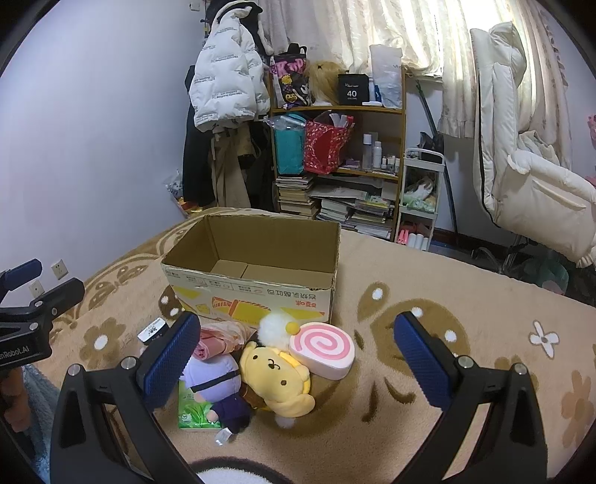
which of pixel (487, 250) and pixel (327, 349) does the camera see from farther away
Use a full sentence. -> Looking at pixel (487, 250) and pixel (327, 349), the one further back is pixel (487, 250).
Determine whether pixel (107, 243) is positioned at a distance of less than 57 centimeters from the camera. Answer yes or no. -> No.
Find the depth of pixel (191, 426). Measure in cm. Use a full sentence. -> The camera's distance to pixel (191, 426) comes out to 17.7 centimeters.
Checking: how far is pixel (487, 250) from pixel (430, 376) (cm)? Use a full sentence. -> The segment joining pixel (487, 250) and pixel (430, 376) has a length of 128.0 centimeters.
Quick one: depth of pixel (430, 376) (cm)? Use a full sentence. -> The distance between the lens and pixel (430, 376) is 6.6 centimeters.
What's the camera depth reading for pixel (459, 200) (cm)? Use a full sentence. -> The range from the camera to pixel (459, 200) is 106.4 centimeters.
